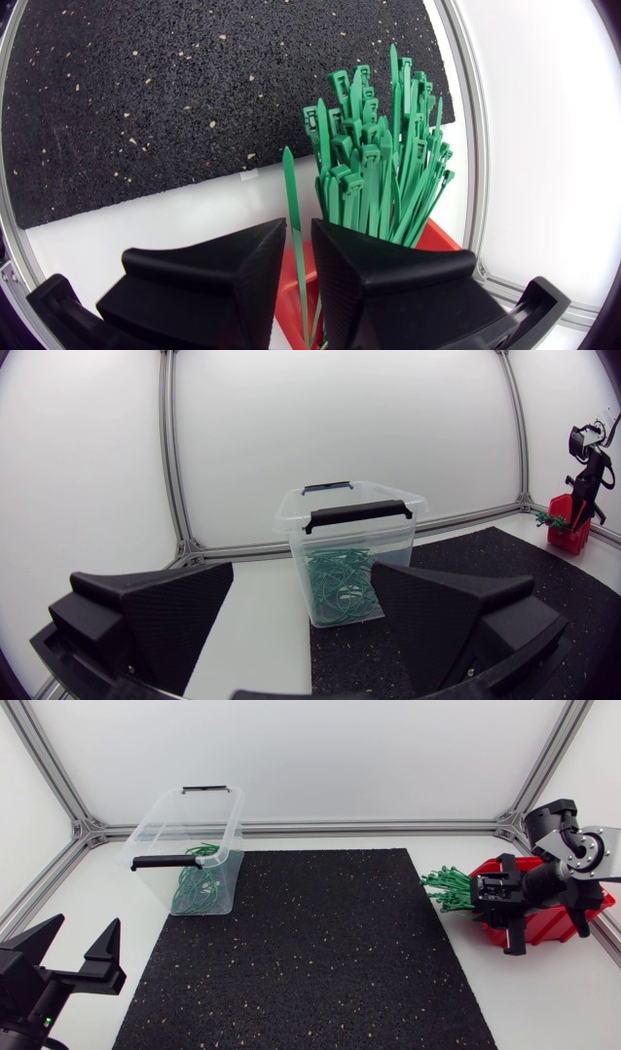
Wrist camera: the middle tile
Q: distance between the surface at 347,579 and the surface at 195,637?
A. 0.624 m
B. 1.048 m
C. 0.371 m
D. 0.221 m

D

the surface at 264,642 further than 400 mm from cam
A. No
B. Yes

A

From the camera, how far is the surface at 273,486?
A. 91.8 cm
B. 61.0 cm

B

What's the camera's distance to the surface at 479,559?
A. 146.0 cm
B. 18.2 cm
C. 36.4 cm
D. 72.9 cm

C

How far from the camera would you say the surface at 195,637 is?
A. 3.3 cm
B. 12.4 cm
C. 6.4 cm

C

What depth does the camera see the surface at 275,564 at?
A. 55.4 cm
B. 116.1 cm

A

